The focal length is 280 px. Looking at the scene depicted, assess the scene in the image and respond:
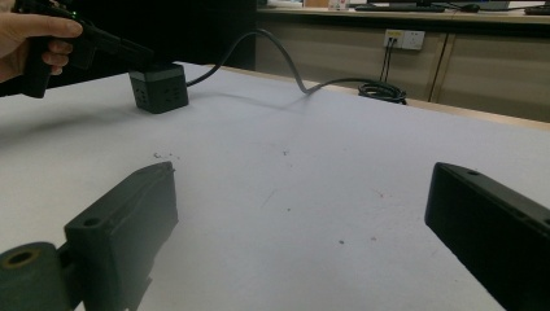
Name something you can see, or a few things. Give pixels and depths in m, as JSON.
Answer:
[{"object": "black cube-shaped power socket", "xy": [160, 88], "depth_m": 0.373}]

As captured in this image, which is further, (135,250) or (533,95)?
(533,95)

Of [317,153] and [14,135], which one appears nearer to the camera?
[317,153]

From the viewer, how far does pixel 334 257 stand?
0.572ft

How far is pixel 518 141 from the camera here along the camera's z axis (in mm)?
308

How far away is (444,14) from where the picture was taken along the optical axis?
1.203 metres

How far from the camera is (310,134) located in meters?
0.328

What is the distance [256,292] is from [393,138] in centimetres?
23.8

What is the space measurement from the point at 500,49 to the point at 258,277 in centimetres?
146.7

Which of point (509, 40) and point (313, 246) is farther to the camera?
point (509, 40)

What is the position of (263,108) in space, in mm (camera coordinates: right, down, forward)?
(-15, -67, 401)

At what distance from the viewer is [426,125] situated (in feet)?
1.140

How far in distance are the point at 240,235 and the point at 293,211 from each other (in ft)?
0.145

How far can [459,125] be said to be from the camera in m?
0.347

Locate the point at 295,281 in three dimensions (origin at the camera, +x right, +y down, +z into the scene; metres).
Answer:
(0.012, 0.072, 0.159)

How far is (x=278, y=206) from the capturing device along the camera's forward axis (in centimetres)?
21.6

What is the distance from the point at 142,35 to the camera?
934mm

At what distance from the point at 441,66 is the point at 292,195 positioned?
1376 mm
